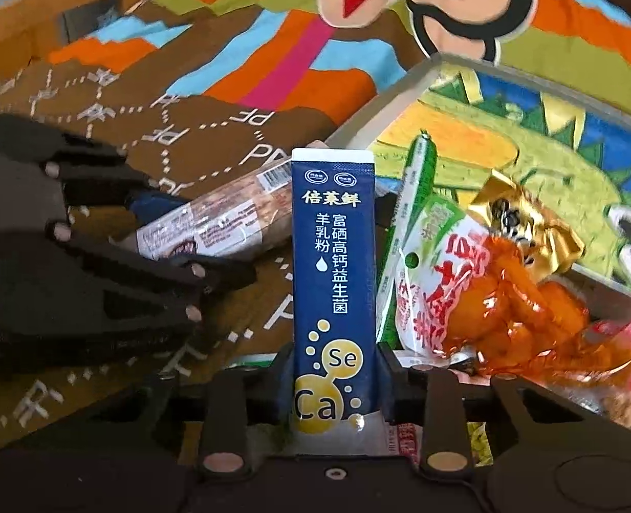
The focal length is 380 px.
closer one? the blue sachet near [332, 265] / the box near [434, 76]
the blue sachet
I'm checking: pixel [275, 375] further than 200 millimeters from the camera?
no
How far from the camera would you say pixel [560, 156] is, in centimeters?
29.0 centimeters
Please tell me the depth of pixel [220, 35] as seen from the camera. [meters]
0.407 meters
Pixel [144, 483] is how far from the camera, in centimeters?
4.7 centimeters
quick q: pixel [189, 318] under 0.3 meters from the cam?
yes
